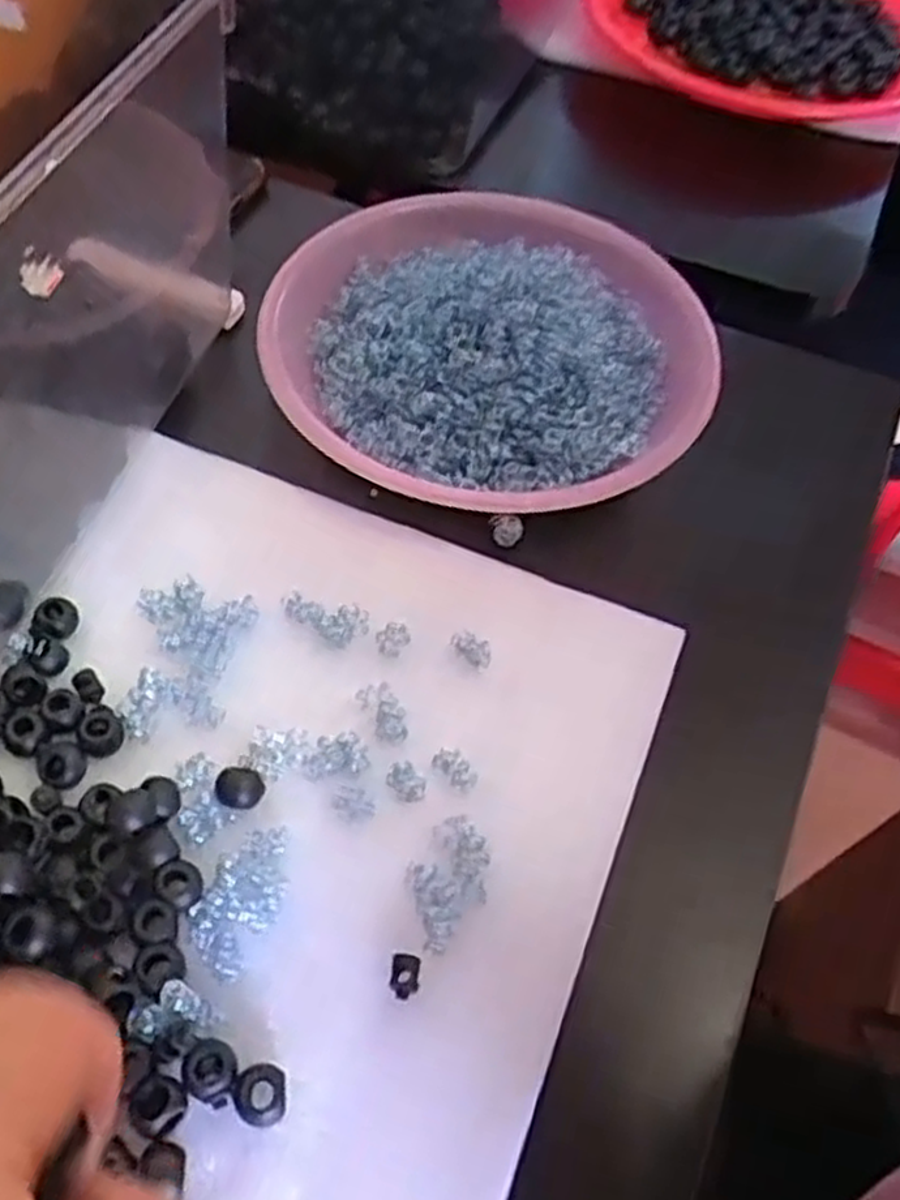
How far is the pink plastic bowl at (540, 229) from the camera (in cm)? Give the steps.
Endpoints: (257, 352), (721, 352)
Actual size ≈ 19.9 cm
Apparent size = 721 - 257 = 464 px
Focal length ≈ 960 px
Distance = focal length × actual size / apparent size = 960 × 19.9 / 464 = 41.2 cm
